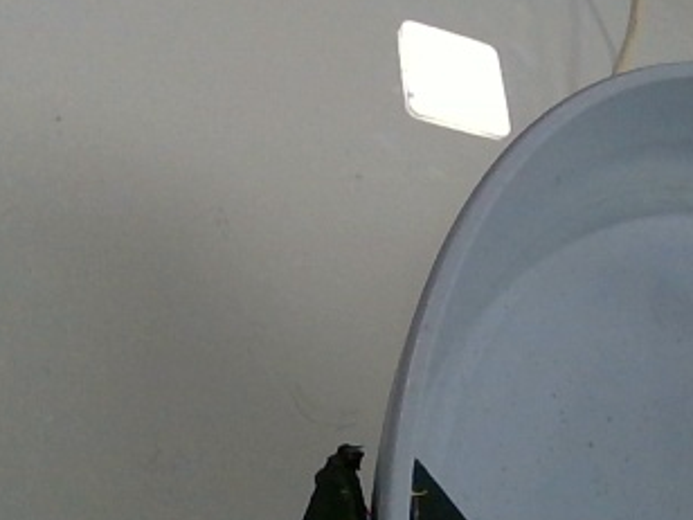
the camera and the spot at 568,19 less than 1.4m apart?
Yes
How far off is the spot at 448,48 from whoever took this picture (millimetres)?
Maybe 579mm.
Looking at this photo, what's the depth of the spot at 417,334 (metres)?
Depth: 0.097m.
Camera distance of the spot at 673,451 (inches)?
I'd say 5.5in.
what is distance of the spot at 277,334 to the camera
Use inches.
16.2in from the camera.
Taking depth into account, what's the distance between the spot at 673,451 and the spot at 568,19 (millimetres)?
roughly 564mm
